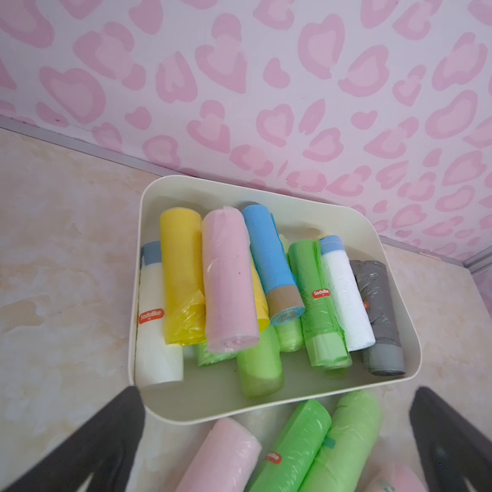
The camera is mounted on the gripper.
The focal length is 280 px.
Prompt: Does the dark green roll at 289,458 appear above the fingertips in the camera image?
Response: no

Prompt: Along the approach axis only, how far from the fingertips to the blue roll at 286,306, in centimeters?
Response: 17.9 cm

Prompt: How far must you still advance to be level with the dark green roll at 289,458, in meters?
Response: 0.092 m

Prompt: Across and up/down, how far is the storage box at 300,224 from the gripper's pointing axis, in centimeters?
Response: right: 4.0 cm and down: 9.3 cm

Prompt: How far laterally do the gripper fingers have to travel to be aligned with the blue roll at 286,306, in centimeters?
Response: right: 1.1 cm

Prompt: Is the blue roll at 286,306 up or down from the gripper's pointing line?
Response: down

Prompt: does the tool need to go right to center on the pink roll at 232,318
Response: no

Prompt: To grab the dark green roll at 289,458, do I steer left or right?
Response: right

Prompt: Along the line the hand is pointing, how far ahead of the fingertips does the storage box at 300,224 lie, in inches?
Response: 14.4 in

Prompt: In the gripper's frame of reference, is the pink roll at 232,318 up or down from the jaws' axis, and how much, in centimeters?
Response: down: 7.1 cm

